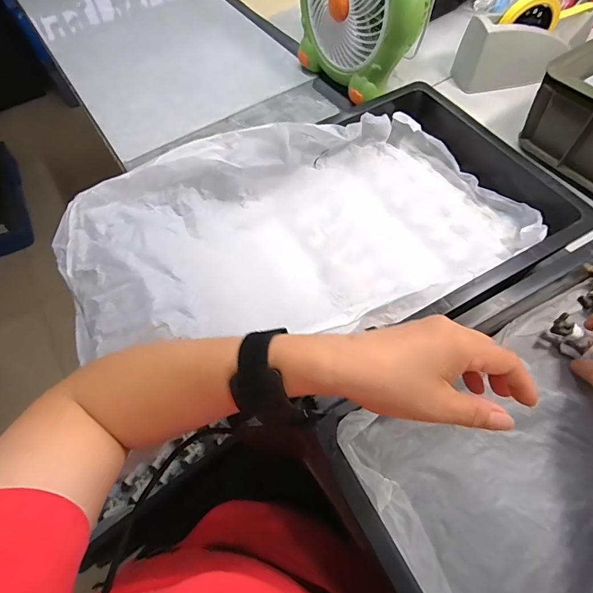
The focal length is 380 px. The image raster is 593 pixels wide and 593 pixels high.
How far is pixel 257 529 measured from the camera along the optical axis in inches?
15.95

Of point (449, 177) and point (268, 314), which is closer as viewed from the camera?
point (268, 314)

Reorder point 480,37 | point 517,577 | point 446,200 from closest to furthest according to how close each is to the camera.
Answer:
point 517,577, point 446,200, point 480,37

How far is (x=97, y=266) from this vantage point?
377 mm

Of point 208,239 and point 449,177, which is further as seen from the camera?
point 449,177

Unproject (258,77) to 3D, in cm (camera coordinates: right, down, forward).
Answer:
(-6.9, -39.2, 67.8)

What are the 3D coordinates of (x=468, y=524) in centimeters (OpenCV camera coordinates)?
(15.5, 20.6, 35.4)

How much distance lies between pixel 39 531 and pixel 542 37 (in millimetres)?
838

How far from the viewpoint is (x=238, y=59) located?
68.9 centimetres

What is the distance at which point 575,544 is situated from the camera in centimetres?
34.8

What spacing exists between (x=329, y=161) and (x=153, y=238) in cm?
25.8

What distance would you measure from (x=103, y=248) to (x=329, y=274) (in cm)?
24.1

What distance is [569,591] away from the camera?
0.332 m

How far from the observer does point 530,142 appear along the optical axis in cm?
57.7

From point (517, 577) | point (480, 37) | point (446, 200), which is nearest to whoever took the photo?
point (517, 577)

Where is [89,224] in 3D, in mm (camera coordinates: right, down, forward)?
(-218, -76, 400)

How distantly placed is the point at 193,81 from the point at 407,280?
515 millimetres

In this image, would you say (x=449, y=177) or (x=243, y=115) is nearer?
(x=449, y=177)

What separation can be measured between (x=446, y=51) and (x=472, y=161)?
31.4 cm

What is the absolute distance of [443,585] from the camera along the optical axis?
13.11 inches

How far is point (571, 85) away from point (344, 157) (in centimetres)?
29.6

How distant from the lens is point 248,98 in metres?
0.662

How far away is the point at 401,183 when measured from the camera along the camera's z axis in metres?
0.506
